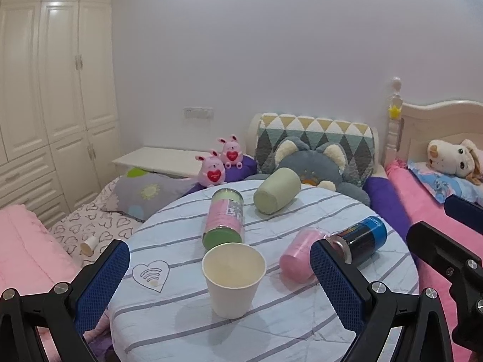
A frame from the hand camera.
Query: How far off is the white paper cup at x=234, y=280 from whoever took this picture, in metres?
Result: About 0.246m.
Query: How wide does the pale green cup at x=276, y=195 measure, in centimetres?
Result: roughly 7.5cm
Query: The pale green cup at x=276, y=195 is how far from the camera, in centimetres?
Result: I'd say 44.5cm.
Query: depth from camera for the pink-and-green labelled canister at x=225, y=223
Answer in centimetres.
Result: It's 34.3cm away.
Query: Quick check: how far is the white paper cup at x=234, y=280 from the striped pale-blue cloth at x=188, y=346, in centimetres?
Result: Around 10.4cm, point to point.
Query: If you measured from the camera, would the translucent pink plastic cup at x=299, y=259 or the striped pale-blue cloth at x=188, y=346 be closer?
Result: The closer one is the striped pale-blue cloth.
